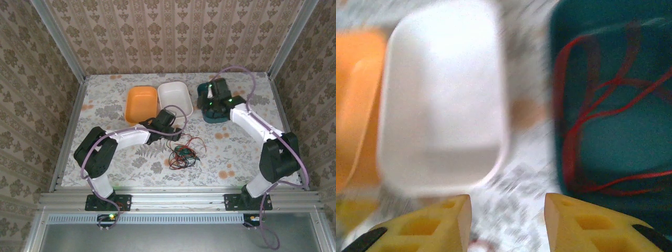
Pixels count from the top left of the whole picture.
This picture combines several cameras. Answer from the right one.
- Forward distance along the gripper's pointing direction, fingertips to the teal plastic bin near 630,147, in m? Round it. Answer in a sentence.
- In the gripper's forward direction, the gap from the tips to the teal plastic bin near 630,147 measures 0.12 m.
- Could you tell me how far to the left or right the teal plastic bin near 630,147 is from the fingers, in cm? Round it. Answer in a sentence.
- Centering the tool tip on the teal plastic bin near 630,147 calls for a sideways translation of 14 cm to the right.
